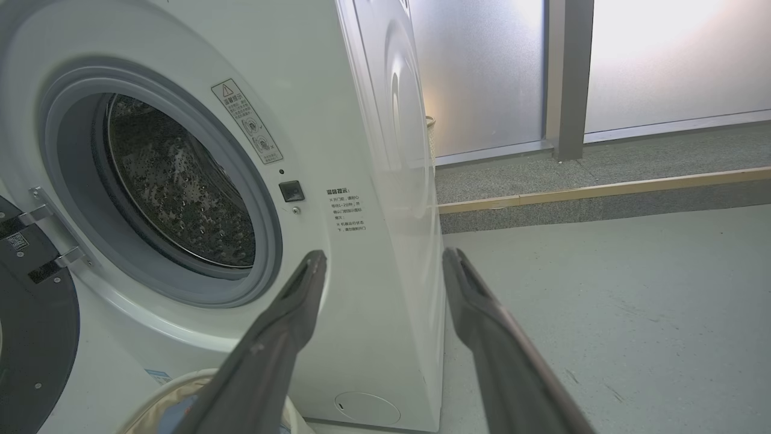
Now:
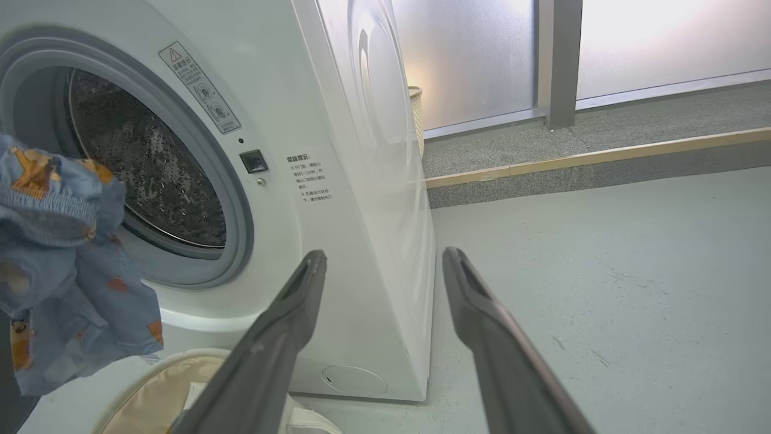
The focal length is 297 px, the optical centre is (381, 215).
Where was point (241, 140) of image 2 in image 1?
[281, 171]
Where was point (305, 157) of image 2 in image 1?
[344, 190]
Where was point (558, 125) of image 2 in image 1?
[566, 157]
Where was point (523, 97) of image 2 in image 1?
[532, 129]
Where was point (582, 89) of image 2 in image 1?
[589, 123]
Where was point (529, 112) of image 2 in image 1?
[537, 143]
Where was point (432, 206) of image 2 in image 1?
[443, 231]
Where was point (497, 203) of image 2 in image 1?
[507, 231]
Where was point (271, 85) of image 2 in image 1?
[319, 124]
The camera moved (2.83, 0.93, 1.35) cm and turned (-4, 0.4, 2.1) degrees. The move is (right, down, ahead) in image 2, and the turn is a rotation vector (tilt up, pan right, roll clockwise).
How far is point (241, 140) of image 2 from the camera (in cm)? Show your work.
Match in image 1: (281, 171)
Lens distortion: small
Corrected for the turn = (281, 171) rotated by (4, -0.4, -2.1) degrees = (275, 153)
Shift in x = 275 − 241 = 34 px
Pixels from centre = 275 − 381 = -106 px
Depth = (focal length × move right − pixels from centre × move ahead) ÷ shift = (297 × 2.83 − (-106) × 1.35) ÷ 34 = (840.51 − (-143.1)) ÷ 34 = 983.61 ÷ 34 = 28.9 cm
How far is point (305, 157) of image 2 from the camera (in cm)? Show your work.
Match in image 1: (344, 190)
Lens distortion: small
Corrected for the turn = (344, 190) rotated by (4, -0.4, -2.1) degrees = (340, 170)
Shift in x = 340 − 305 = 35 px
Pixels from centre = 340 − 381 = -41 px
Depth = (focal length × move right − pixels from centre × move ahead) ÷ shift = (297 × 2.83 − (-41) × 1.35) ÷ 35 = (840.51 − (-55.35)) ÷ 35 = 895.86 ÷ 35 = 25.6 cm
